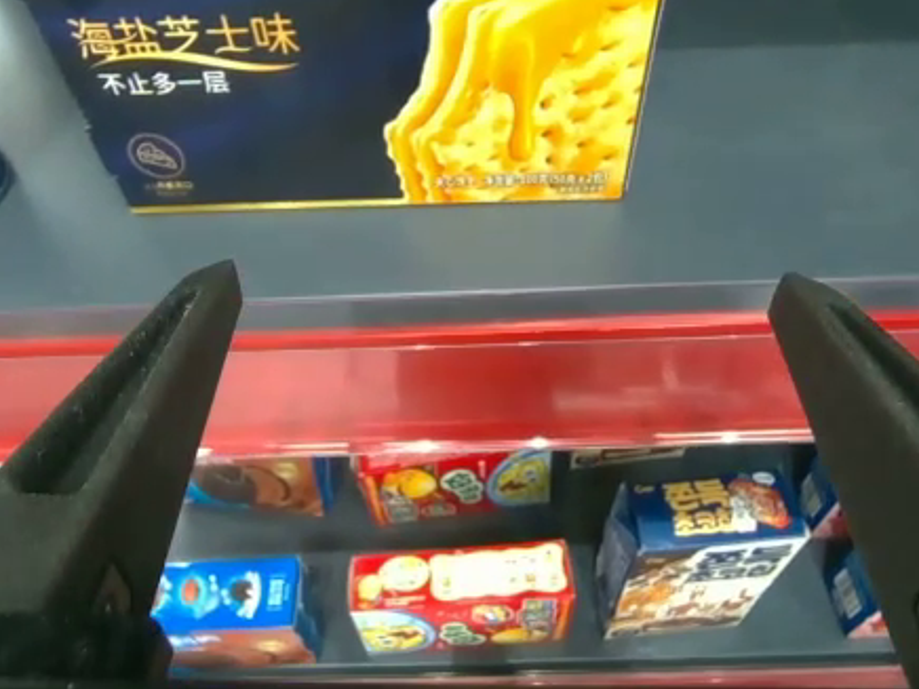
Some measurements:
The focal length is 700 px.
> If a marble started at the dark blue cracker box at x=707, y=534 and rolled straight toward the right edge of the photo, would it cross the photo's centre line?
no
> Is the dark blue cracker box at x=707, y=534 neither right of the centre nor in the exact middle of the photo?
no
